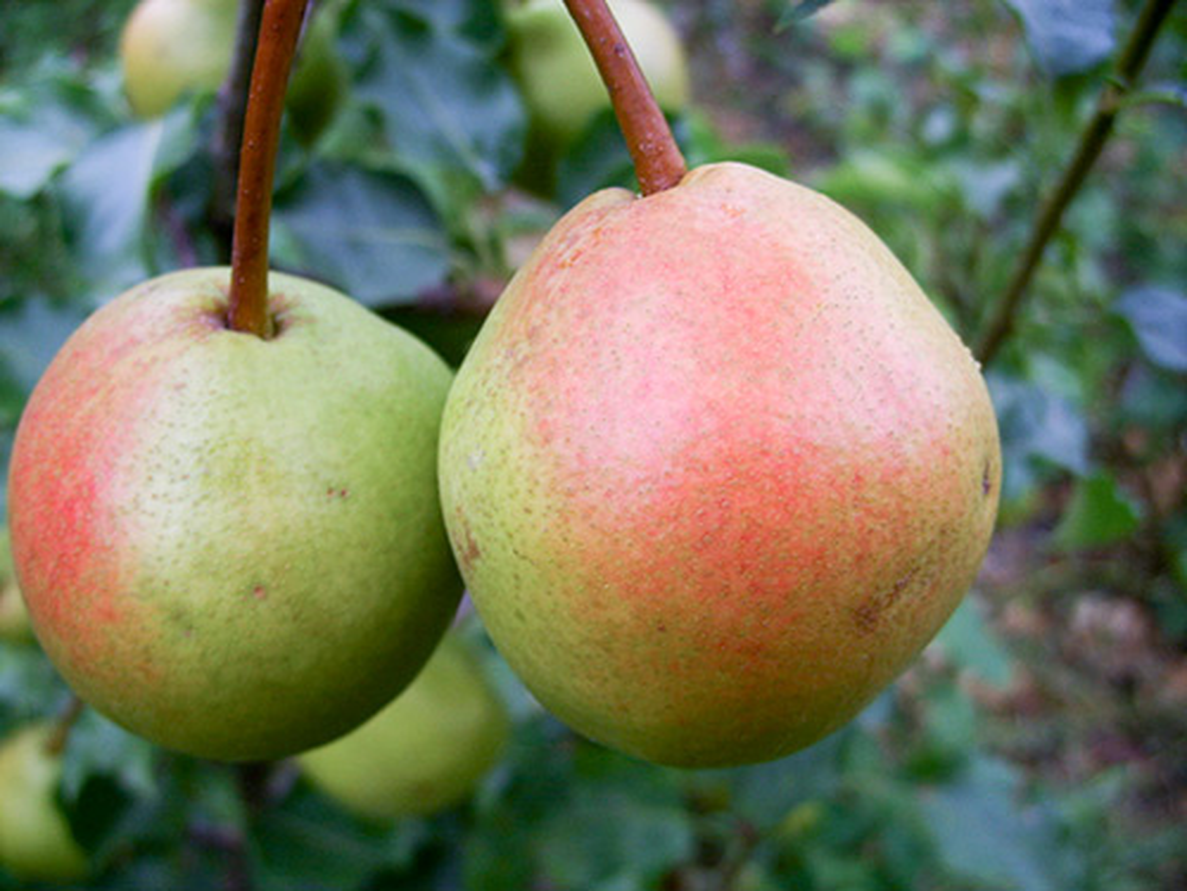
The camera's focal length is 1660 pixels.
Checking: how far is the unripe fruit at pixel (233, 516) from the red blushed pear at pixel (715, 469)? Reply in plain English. From the unripe fruit at pixel (233, 516) to the red blushed pear at pixel (715, 469) it is 6.6 centimeters.
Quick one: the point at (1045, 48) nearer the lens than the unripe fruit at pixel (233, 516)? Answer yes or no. no
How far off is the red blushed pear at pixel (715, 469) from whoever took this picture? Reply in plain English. Looking through the camera, the red blushed pear at pixel (715, 469) is about 20.2 centimeters away.
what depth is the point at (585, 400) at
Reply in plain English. In this image, the depth of the point at (585, 400) is roughly 20.8 centimeters.
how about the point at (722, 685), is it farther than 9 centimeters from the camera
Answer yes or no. yes
